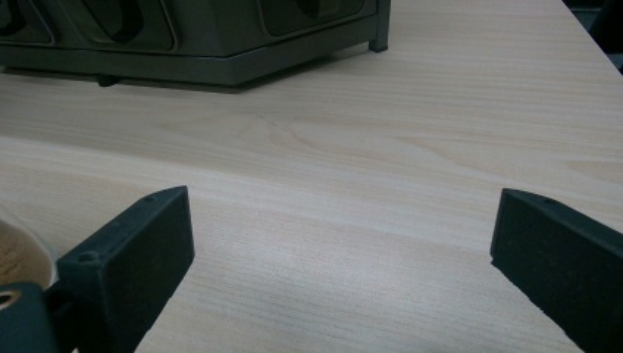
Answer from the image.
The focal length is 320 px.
Input: Find the depth of pixel (x=179, y=68).
Output: approx. 13.3 cm
Input: Pixel (x=341, y=128) is how far from the camera?
Output: approx. 11.0 cm
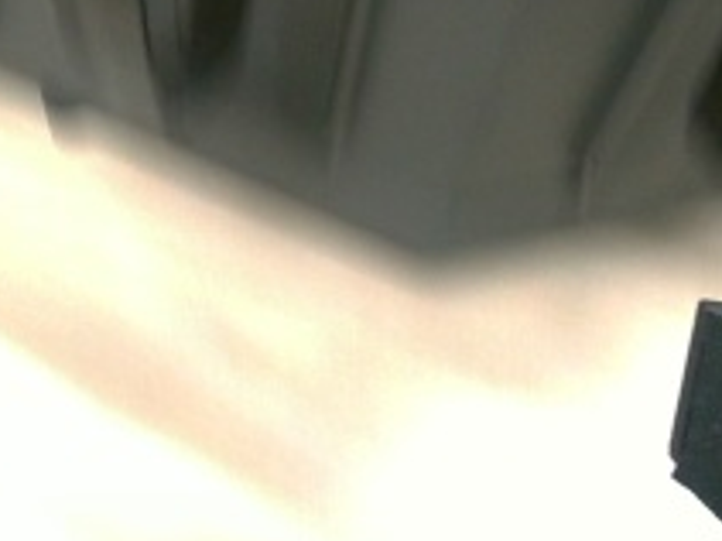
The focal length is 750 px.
Input: Find the depth of pixel (x=566, y=474).
Output: approx. 19.9 cm
Input: Pixel (x=35, y=354) is how far from the camera?
Output: approx. 18.9 cm
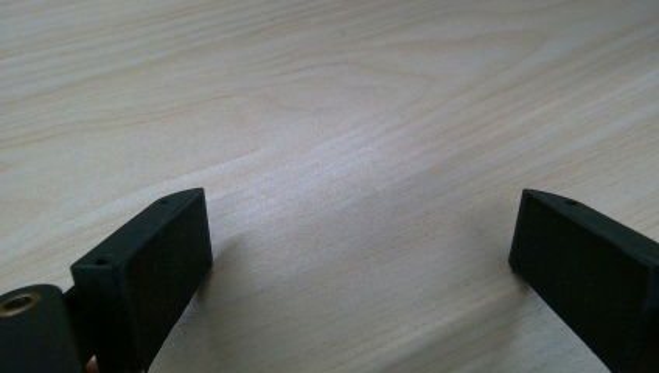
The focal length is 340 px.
Input: Find the depth of pixel (x=294, y=311).
Output: approx. 11.9 cm
Input: Pixel (x=606, y=268) is how far from the camera?
Output: approx. 7.1 cm
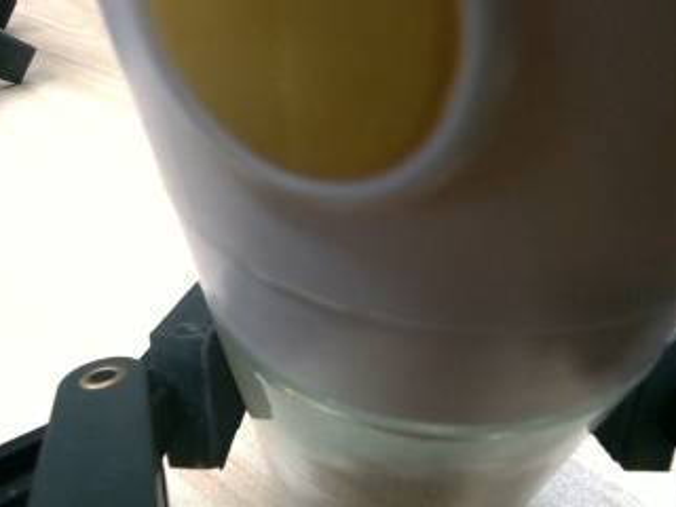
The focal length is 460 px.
Input: Find the depth of pixel (x=47, y=106).
Output: approx. 23.7 cm
Input: Pixel (x=163, y=227) is how far from the camera?
Output: approx. 17.5 cm
